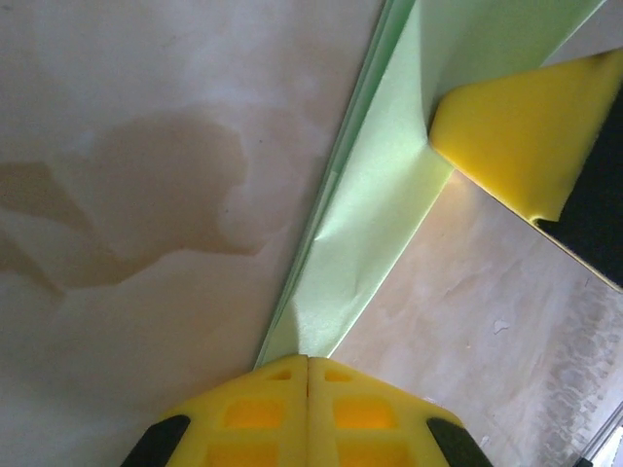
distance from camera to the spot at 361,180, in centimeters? 9.0 cm
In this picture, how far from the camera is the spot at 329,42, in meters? 0.077 m
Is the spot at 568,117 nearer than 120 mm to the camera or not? yes
